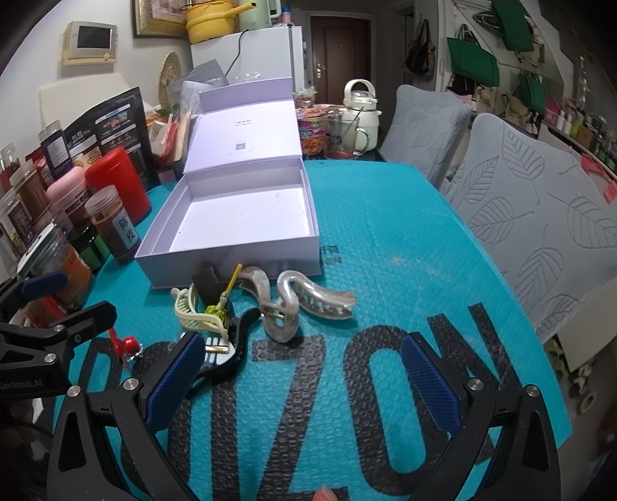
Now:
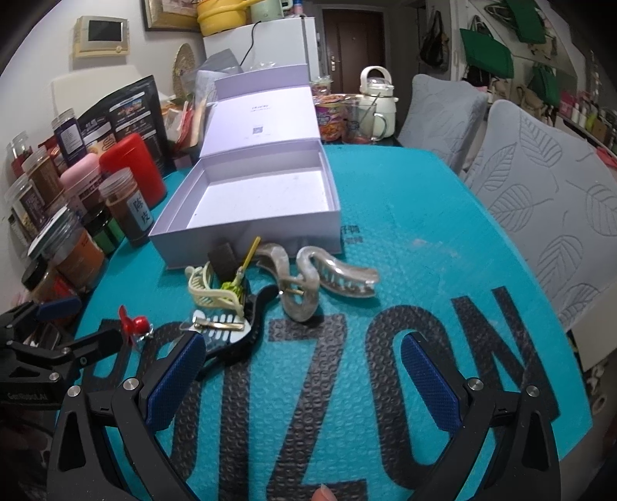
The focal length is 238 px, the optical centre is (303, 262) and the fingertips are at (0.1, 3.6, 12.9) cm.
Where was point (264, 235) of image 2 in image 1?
[246, 259]
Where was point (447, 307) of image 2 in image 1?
[423, 325]
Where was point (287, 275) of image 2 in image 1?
[268, 300]
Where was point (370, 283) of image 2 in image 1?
[348, 306]
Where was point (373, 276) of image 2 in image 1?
[350, 300]
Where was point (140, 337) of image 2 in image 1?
[130, 357]
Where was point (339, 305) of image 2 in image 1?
[319, 326]
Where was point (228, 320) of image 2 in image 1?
[214, 343]
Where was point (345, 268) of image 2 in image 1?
[323, 292]
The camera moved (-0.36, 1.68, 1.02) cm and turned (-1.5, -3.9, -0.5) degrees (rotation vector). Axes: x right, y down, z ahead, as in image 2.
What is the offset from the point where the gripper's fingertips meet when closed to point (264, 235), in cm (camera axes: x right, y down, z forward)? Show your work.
Same point in image 1: (246, 259)
Lens distortion: small
With the camera's turn undone = (246, 259) rotated by (1.5, 3.9, 0.5) degrees = (263, 252)
Parallax in y = 252 - 235 = 17 px
Pixels from centre = 252 - 262 = -10 px
Depth = (focal length * move down - pixels from centre * move ahead) / parallax = (238 * 1.68 - (-10) * 1.02) / 17 = (399.84 - (-10.2)) / 17 = 410.04 / 17 = 24.1 cm
Right of the camera = (x - centre x) * depth / focal length = (264 - 303) * 24.1 / 238 = -3.9 cm
Down from the camera = (y - centre y) * depth / focal length = (235 - 262) * 24.1 / 238 = -2.7 cm
Offset = (right, down, depth) - fingertips = (-3.9, -2.7, 24.1) - (0.1, 3.6, 12.9) = (-4.0, -6.3, 11.2) cm
Is that point where the fingertips would close? no
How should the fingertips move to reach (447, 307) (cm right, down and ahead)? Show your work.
Same point in image 1: (423, 325)
Lens distortion: too large to triangulate
Depth by eye ≈ 20.3 cm
Right of the camera ≈ 14.3 cm
Down from the camera ≈ 4.5 cm
Offset = (right, down, depth) - fingertips = (14.3, 4.5, 20.3) - (0.1, 3.6, 12.9) = (14.2, 0.9, 7.4) cm
Is that point where the fingertips would close? no
